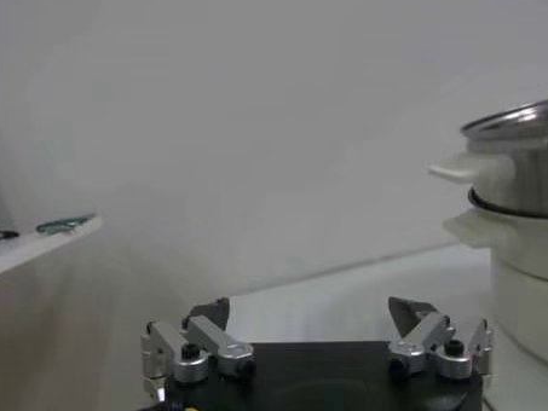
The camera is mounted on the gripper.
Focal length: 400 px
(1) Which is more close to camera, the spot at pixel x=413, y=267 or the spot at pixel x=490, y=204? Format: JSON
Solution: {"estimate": "spot at pixel x=490, y=204"}
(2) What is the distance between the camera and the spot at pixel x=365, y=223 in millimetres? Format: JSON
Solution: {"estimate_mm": 693}
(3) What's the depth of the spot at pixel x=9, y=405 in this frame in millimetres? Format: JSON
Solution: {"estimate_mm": 800}
